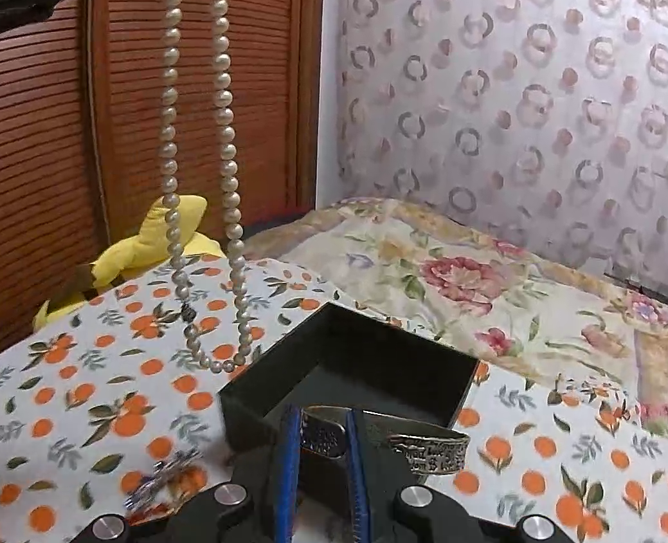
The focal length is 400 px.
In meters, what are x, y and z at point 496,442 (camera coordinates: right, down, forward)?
(0.124, 0.125, 0.262)

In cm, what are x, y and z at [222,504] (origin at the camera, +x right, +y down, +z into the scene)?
(-2.3, 4.7, 6.8)

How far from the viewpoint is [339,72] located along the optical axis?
213.1cm

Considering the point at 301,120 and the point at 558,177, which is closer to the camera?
the point at 301,120

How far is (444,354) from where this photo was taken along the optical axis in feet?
0.888

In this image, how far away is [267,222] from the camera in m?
1.291

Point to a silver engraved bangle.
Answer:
[428,448]

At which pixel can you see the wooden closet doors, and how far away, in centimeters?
(4,145), 56.6 centimeters

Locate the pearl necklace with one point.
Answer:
(229, 158)

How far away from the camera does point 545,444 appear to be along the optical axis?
0.843ft

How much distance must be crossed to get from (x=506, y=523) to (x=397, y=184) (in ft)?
7.033

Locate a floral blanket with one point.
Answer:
[486, 287]

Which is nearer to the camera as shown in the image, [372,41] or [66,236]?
[66,236]

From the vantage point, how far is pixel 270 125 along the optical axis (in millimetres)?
1221

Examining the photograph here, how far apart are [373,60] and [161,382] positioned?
2159 millimetres

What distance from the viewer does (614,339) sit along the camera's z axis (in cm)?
87.0

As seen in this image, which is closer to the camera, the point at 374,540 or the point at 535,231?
the point at 374,540

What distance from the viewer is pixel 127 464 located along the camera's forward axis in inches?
8.86

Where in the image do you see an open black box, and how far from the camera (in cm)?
(357, 367), 31.7 cm

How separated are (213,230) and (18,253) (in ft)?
1.899

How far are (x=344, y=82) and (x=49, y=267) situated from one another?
1.916 metres

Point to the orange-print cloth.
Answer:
(36, 454)

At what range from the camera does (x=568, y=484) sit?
0.222m
